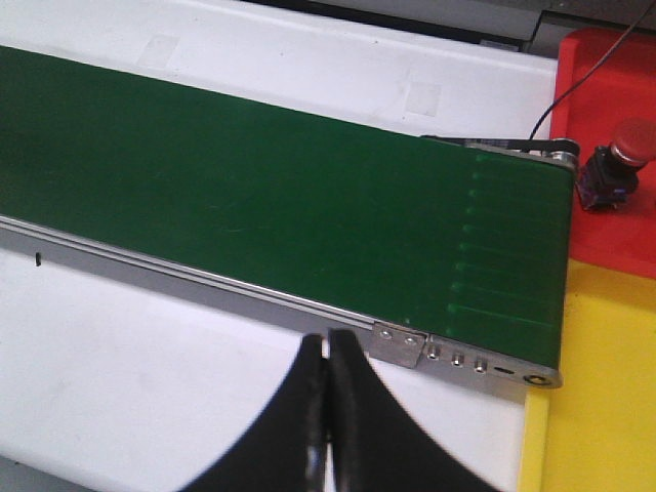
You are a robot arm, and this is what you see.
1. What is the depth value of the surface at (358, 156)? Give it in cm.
37.1 centimetres or so.
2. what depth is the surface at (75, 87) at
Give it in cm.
Somewhere near 41.0 centimetres.
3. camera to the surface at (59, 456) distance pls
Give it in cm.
Around 34.1 centimetres.
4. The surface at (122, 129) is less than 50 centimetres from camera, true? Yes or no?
Yes.
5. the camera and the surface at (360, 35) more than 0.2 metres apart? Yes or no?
Yes.
